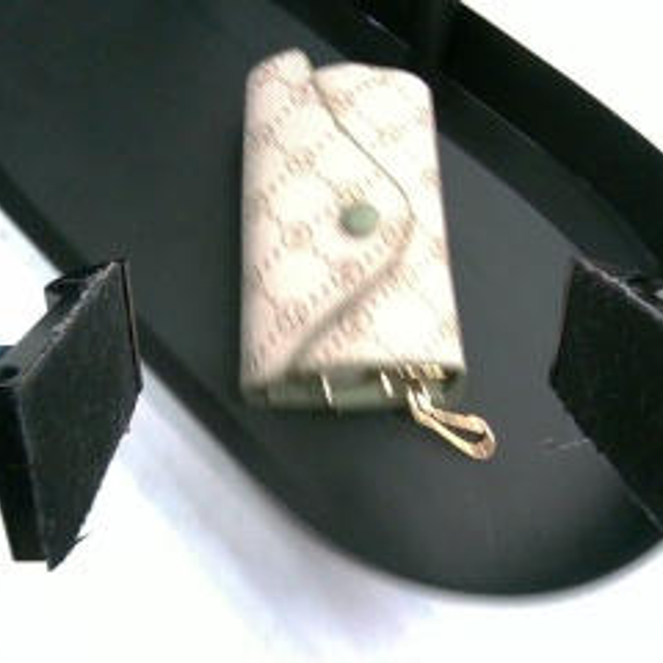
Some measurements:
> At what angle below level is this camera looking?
67°
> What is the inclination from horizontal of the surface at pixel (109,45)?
1°
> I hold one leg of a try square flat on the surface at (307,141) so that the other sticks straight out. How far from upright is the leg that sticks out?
15°
